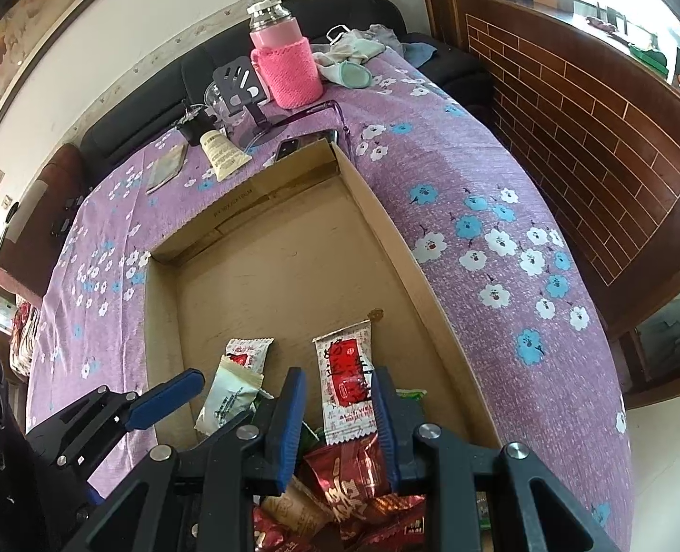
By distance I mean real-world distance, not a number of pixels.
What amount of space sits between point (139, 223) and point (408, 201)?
1.319ft

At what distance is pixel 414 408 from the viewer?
3.49 inches

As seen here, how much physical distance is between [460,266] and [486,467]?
151mm

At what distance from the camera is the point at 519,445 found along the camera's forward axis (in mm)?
63

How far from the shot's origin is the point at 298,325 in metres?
0.20

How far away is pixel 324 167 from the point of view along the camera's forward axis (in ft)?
0.81

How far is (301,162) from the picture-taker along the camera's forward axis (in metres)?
0.24

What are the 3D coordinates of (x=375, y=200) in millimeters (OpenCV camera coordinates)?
(23, -49, 185)

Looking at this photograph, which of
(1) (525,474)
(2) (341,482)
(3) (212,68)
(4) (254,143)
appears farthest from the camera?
(3) (212,68)

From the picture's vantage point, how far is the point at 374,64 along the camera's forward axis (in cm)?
40.2

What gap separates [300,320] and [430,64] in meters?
1.09

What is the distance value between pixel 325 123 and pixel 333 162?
0.14m

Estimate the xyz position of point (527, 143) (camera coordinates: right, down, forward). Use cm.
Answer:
(63.0, -46.3, 76.9)

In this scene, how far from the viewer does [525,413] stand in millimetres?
137

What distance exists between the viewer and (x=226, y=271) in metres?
0.25

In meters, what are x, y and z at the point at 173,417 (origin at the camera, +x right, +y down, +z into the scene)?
(-0.132, 0.109, 0.183)

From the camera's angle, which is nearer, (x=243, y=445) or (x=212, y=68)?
(x=243, y=445)

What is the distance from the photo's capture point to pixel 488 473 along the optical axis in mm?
59

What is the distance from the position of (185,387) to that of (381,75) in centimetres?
47.0

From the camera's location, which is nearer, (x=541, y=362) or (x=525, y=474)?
(x=525, y=474)

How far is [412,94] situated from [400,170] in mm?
168

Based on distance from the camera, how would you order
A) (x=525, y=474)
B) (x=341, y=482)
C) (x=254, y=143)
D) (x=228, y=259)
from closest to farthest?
1. (x=525, y=474)
2. (x=341, y=482)
3. (x=228, y=259)
4. (x=254, y=143)

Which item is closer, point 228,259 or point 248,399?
point 248,399
